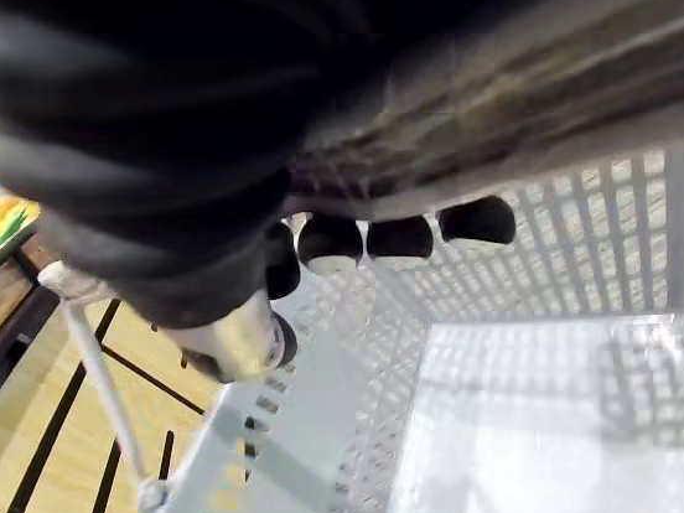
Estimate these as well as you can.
From where the camera is, is the surface at x=269, y=428 the more distant one compared to the surface at x=617, y=284? Write 1 for yes and 0 for no. 0
From where the camera is, is the surface at x=218, y=472 the more distant one compared to the surface at x=652, y=457? Write 1 for yes and 0 for no. 0
From where the camera is, is the surface at x=495, y=387 the more distant one compared to the surface at x=586, y=182? Write 1 for yes and 0 for no. 1
Camera distance of the surface at x=628, y=353? Measure in centimetres. 29.7 cm
Distance, the surface at x=617, y=284 to the surface at x=586, y=182? Measure in centimetres. 10.9 cm
